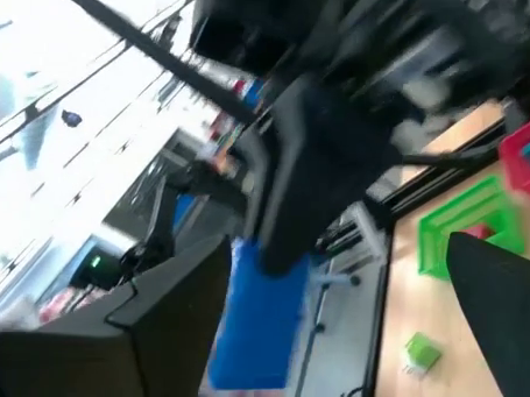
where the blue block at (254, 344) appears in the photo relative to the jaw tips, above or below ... below
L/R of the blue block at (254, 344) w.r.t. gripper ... left
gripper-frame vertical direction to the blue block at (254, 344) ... down
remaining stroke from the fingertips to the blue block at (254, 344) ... 0.8 inches
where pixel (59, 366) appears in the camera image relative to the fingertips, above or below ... below
